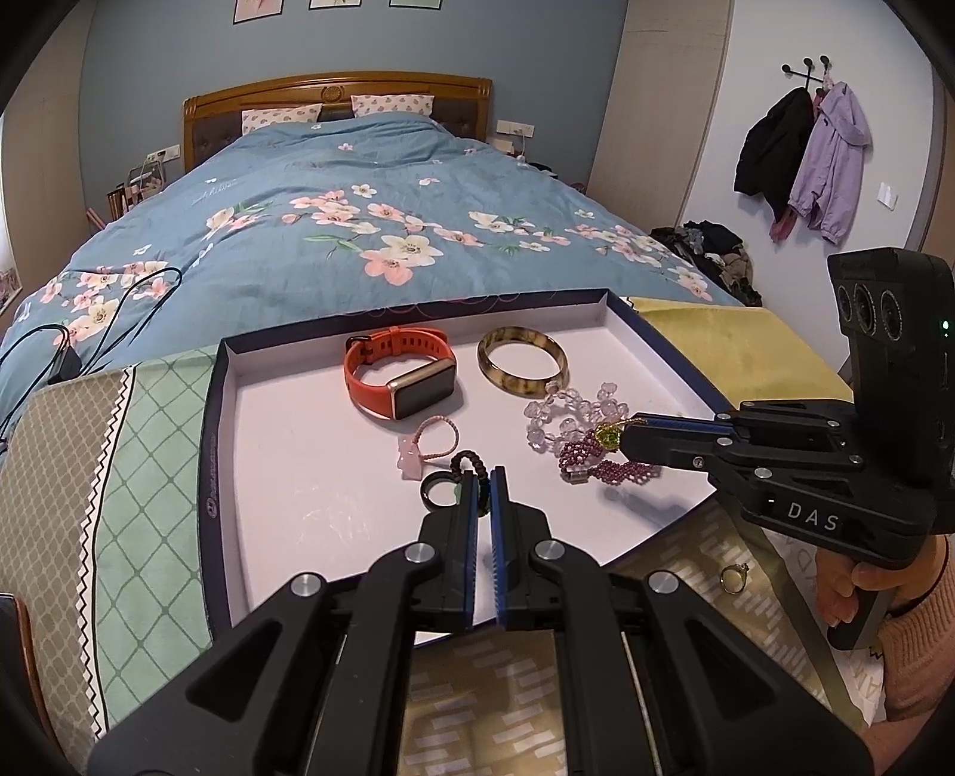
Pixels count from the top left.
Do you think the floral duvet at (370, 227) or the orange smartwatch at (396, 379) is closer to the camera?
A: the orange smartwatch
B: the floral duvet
A

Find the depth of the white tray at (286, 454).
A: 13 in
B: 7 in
B

